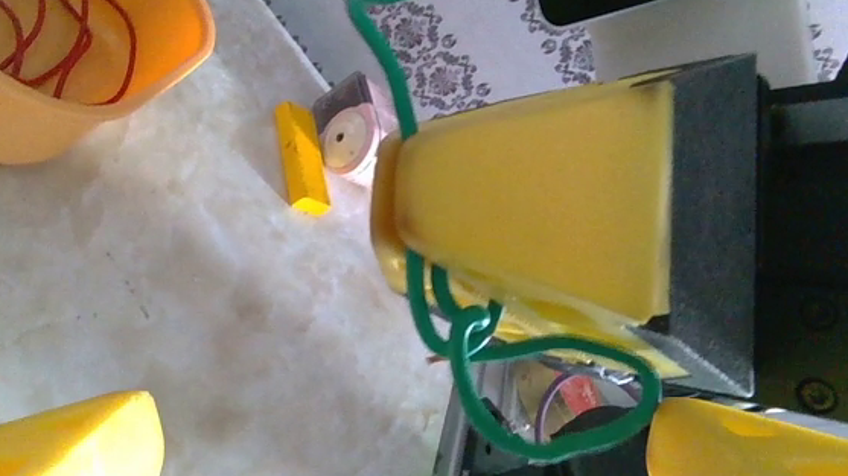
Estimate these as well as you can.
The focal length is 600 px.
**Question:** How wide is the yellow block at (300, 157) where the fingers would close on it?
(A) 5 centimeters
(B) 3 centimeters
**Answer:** B

